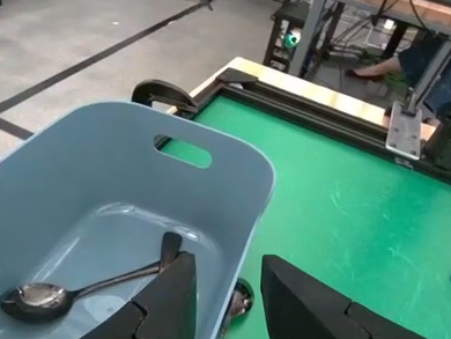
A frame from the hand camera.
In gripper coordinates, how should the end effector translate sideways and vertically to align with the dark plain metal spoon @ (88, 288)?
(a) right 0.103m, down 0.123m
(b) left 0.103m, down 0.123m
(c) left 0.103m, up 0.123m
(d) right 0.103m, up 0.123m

(b)

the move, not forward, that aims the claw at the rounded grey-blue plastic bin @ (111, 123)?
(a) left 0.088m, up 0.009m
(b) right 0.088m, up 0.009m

(a)

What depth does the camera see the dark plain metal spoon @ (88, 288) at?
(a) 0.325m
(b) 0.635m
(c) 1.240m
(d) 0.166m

(a)

